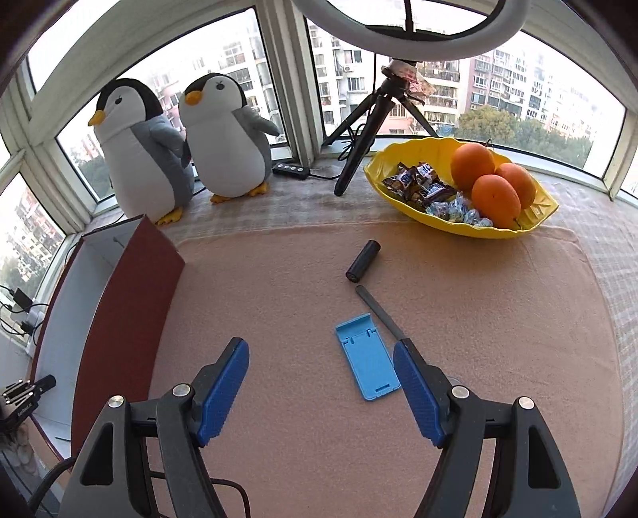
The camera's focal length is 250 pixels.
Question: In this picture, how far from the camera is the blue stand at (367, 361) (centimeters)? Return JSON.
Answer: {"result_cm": 21.1}

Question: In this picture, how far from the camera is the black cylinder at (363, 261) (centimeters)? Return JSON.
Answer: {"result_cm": 26.0}

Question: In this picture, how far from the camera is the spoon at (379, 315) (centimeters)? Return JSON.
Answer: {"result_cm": 23.4}

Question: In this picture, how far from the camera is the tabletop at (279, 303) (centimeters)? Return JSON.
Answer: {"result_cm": 26.1}

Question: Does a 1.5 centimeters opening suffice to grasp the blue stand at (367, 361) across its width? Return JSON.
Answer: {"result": false}

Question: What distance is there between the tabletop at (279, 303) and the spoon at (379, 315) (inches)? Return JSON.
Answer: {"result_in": 4.1}

